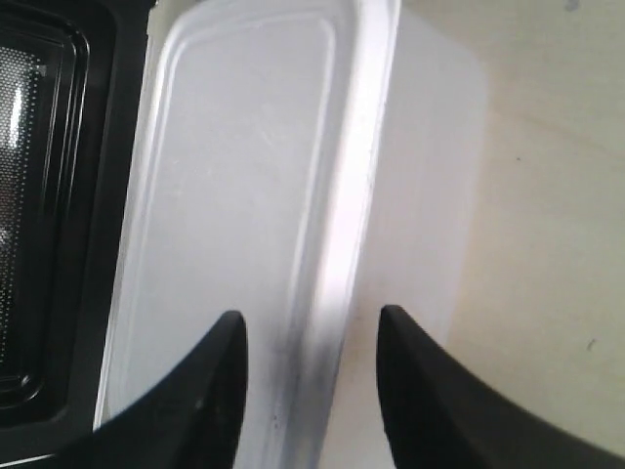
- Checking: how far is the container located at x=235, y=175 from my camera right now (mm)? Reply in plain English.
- The camera sees the container located at x=235, y=175 at a depth of 152 mm.
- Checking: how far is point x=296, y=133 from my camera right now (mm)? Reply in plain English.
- The camera sees point x=296, y=133 at a depth of 130 mm.
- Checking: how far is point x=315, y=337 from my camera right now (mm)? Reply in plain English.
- The camera sees point x=315, y=337 at a depth of 116 mm.
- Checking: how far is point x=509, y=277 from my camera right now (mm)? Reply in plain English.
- The camera sees point x=509, y=277 at a depth of 146 mm.
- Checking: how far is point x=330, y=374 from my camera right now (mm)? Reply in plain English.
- The camera sees point x=330, y=374 at a depth of 119 mm.
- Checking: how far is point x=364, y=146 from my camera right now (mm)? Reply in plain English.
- The camera sees point x=364, y=146 at a depth of 113 mm.
